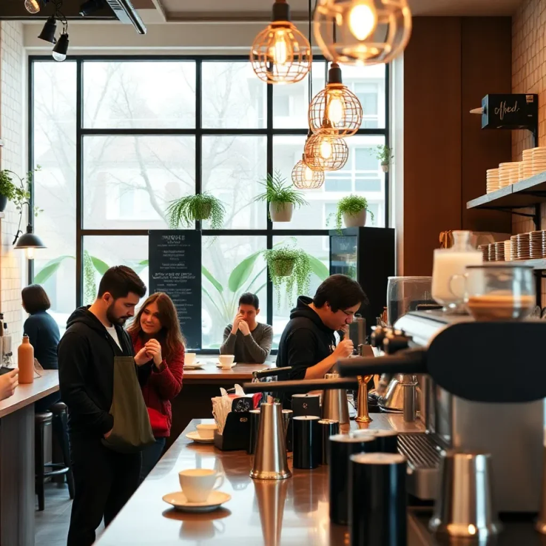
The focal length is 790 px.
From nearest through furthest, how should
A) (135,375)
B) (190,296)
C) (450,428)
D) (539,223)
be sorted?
(450,428) → (135,375) → (539,223) → (190,296)

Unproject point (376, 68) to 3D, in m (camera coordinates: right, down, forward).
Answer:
(1.08, -2.12, 8.18)

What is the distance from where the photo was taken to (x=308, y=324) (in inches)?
151

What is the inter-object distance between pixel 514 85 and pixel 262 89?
2582mm

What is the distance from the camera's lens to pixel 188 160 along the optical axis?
816 cm

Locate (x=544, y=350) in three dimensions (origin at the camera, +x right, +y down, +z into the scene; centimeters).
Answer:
(54, 16, 158)

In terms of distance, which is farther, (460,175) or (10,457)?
(460,175)

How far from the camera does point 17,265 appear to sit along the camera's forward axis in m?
7.75

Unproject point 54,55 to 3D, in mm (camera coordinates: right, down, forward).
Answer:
(-1558, -1554, 5621)

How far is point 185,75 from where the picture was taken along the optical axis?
26.8 ft

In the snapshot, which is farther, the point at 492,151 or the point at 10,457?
the point at 492,151

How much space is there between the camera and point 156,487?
7.65ft

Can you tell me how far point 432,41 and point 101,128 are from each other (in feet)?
11.2

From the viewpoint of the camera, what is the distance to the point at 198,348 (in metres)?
7.91

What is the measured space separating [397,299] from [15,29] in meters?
4.92

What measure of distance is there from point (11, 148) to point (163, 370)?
4.54 meters

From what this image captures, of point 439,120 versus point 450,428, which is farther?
point 439,120

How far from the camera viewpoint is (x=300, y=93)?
8.18m

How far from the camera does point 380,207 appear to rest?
8.09 m

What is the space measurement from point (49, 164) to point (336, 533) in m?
6.96

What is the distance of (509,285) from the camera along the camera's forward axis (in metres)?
1.61

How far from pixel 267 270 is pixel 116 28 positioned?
2.87 metres

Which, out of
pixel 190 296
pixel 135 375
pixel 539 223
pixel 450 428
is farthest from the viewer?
pixel 190 296
